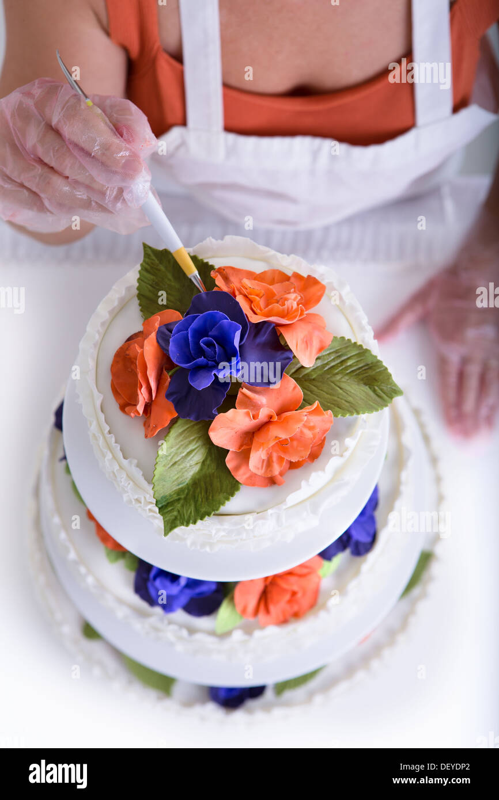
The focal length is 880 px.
Judging by the image, how wide do you think the cake decorating tool located at [149, 203] is (centimetres)? A rough figure will do. Return JSON.
=> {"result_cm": 1}
In this image, is the purple sugar flower located at [219, 354] narrower than 4.1 centimetres? Return JSON.
=> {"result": false}
The top cake tier located at [250, 505] less wide than 12 centimetres? Return JSON.
=> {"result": false}
Quick question, how long is the cake decorating tool located at [149, 203] (centimetres)? A rough figure will do. Return JSON.
=> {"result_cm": 17}
